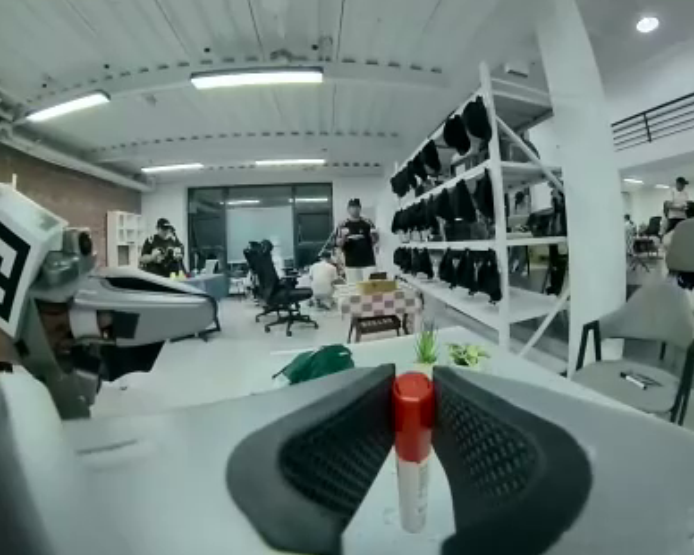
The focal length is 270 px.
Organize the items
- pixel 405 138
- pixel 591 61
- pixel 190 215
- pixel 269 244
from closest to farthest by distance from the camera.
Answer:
pixel 591 61
pixel 269 244
pixel 405 138
pixel 190 215

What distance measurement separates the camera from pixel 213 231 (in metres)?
4.642

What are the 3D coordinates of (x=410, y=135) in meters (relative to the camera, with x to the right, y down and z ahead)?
(0.904, -2.168, 3.692)

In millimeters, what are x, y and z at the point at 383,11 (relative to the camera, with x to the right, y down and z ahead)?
(163, -1986, 1471)

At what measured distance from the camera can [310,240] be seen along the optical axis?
177.02 inches

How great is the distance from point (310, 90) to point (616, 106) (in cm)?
649.3

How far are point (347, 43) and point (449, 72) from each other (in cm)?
108.7

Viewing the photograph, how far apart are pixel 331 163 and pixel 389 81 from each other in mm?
2133

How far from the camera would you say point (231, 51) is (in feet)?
6.327

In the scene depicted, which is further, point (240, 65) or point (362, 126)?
point (362, 126)

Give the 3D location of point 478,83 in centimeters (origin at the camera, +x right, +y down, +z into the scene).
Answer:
(117.0, -183.2, 194.4)

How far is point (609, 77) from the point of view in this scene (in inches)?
124.00

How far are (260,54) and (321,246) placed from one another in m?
2.927

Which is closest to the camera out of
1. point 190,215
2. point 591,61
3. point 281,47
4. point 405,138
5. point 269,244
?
point 591,61

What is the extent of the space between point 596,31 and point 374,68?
4.465m

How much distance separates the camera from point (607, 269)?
3.136ft

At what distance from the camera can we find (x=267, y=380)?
2.009 feet

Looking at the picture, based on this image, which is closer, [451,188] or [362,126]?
[451,188]

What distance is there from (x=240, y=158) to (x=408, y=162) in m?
2.966

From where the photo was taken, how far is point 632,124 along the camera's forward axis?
124.39 inches

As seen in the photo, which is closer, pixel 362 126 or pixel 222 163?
pixel 362 126

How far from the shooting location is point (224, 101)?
2829 millimetres

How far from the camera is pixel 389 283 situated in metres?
2.115
